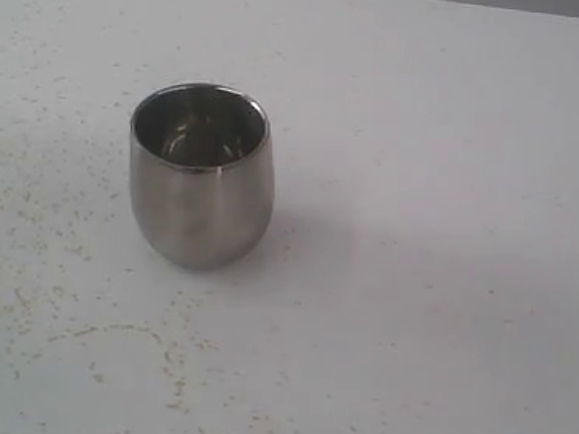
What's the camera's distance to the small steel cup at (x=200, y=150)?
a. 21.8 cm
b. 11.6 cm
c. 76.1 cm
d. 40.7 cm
d
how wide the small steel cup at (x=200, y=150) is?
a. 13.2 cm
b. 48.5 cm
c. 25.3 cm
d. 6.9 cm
d
